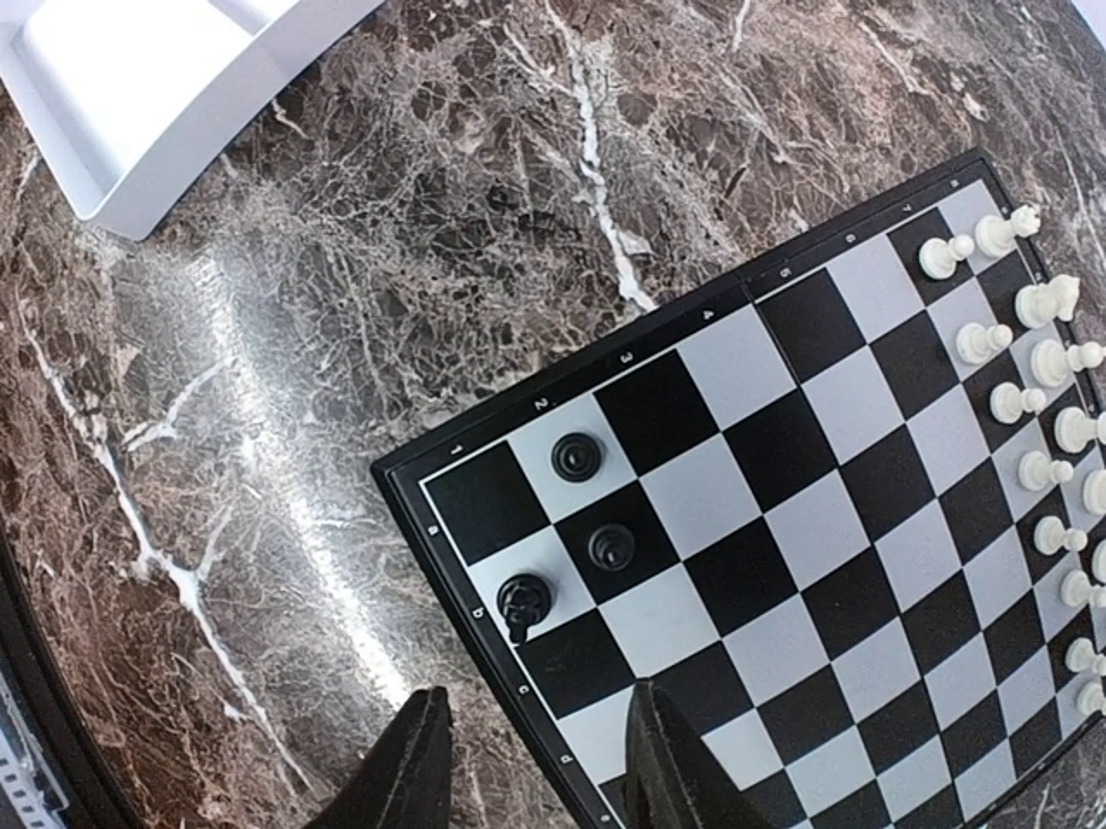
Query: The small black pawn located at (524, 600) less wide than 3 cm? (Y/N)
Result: Y
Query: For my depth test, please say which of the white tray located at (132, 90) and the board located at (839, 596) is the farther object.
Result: The white tray
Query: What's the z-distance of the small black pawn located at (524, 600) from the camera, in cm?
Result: 18.5 cm
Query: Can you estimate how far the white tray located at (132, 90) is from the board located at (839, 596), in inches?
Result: 15.4 in
